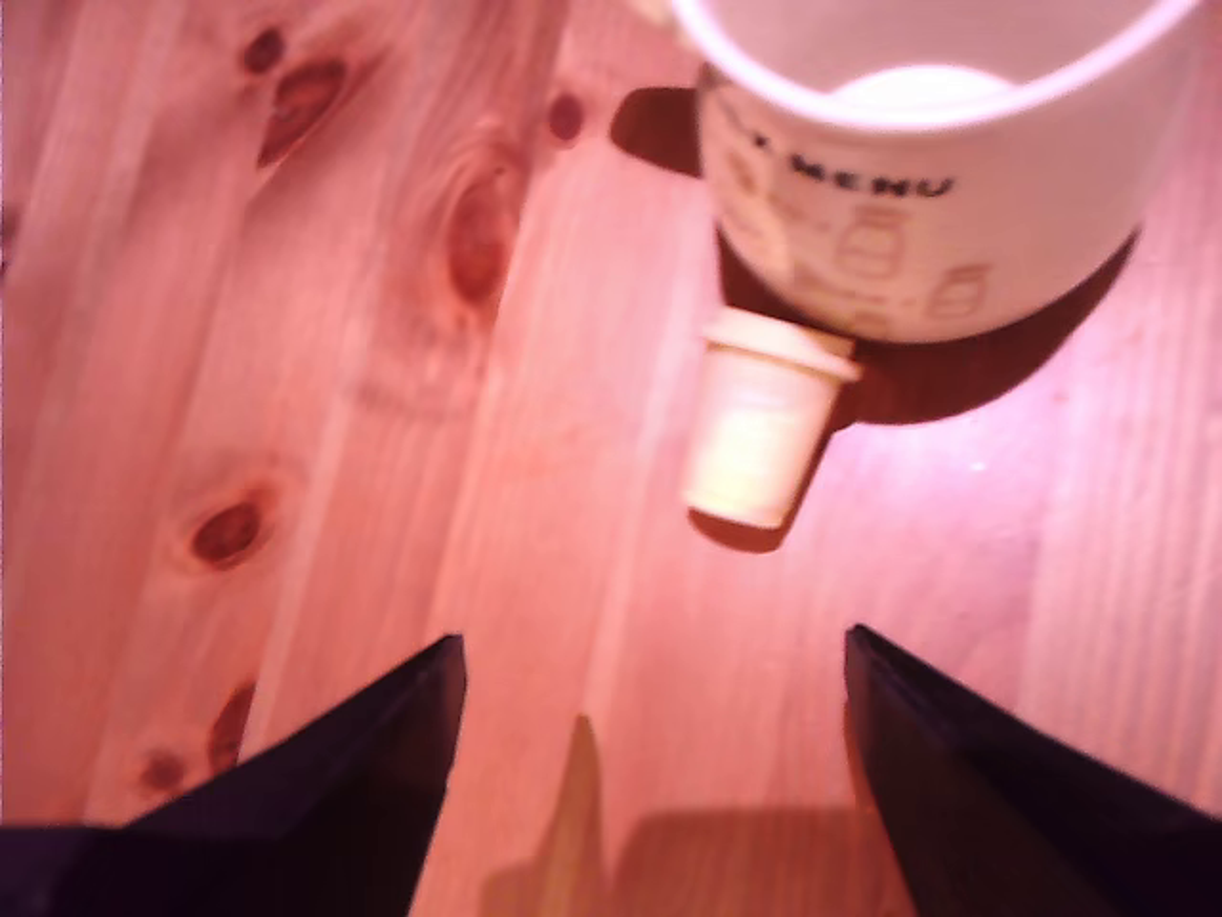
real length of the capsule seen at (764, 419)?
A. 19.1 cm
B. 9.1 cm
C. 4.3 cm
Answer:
C
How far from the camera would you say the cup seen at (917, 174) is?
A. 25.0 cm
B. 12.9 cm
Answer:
B
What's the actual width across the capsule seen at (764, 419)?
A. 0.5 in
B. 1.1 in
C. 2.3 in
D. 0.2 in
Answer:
B
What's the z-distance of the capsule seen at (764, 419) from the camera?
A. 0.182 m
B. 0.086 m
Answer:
A
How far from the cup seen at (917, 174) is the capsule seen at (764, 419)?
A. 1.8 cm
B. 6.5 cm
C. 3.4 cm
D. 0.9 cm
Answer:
B
